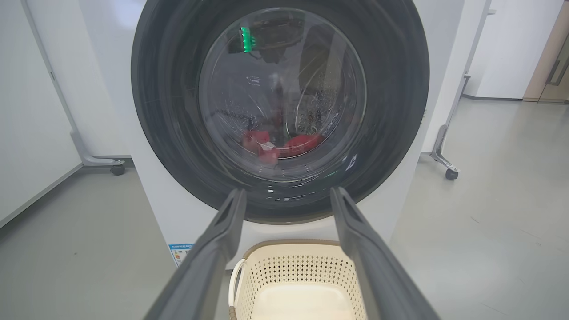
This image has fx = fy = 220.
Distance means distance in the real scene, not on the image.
(1) I want to know how far the spot at pixel (309, 158) is from the spot at pixel (253, 175).
Solution: roughly 4.7 inches
(2) I want to know how far the spot at pixel (129, 129) is from the spot at pixel (203, 172).
Solution: roughly 6.0 inches
(3) I want to know how far the spot at pixel (209, 141) is from the spot at pixel (358, 154).
Solution: roughly 11.2 inches
